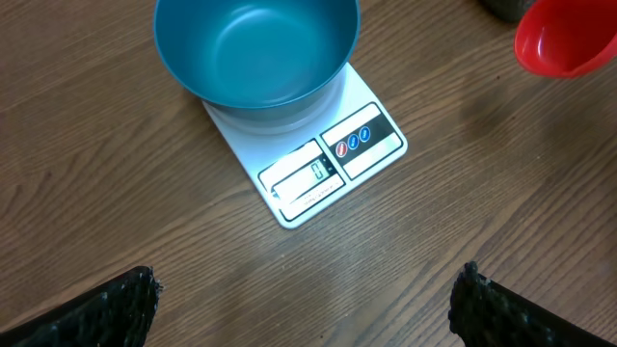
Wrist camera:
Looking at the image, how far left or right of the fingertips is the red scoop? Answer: right 19.1 centimetres
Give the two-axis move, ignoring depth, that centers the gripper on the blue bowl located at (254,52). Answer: left 5.5 centimetres; up 4.4 centimetres
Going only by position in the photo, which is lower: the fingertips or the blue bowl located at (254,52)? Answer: the fingertips
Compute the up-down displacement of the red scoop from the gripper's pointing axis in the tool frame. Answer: up 6.4 centimetres
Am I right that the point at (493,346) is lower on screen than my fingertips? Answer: yes
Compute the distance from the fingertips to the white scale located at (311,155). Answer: about 21.8 centimetres
